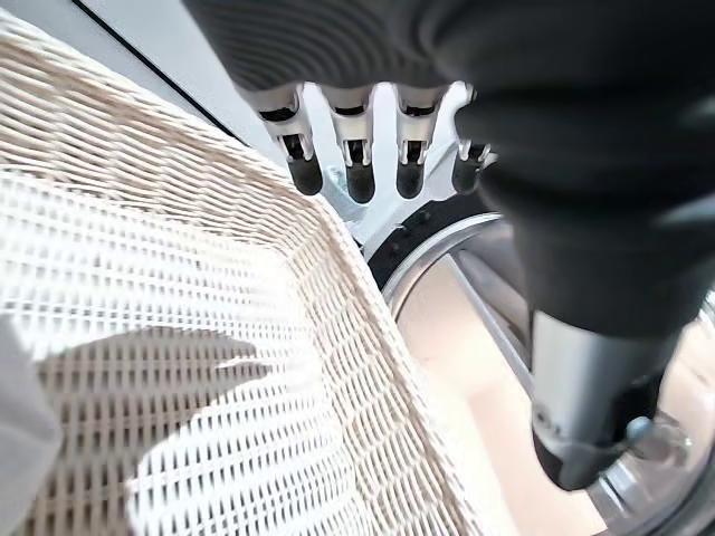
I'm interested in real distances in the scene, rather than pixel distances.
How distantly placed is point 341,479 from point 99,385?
173 mm

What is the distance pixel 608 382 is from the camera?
8.3cm

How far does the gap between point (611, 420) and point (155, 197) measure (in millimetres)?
300

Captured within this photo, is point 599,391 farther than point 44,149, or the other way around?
point 44,149

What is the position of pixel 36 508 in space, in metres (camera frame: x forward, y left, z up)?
(0.138, 0.132, -0.088)

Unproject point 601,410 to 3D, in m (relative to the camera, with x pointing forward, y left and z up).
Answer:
(0.090, -0.061, -0.032)

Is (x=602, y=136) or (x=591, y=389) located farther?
(x=591, y=389)

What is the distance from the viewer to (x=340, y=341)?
1.024ft

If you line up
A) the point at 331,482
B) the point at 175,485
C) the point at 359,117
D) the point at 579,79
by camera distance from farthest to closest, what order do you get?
the point at 331,482 > the point at 175,485 > the point at 359,117 > the point at 579,79

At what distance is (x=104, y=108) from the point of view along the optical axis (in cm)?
21.0

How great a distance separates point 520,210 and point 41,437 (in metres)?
0.204

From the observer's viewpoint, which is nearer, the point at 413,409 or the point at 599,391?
the point at 599,391

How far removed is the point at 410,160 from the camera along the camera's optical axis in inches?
6.48

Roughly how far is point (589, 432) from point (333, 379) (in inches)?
9.09

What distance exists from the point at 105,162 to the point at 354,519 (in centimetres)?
29.9

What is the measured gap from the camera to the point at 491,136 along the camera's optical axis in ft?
0.217

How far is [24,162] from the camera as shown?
0.690 feet

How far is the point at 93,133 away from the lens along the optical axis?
0.714ft

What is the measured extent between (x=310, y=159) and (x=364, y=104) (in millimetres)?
39

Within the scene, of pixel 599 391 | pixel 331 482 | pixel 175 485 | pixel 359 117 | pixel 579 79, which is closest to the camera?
pixel 579 79

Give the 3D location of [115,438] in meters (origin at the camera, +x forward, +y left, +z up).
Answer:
(0.175, 0.124, -0.075)

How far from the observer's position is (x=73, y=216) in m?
0.225

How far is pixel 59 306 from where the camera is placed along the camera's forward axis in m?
0.192
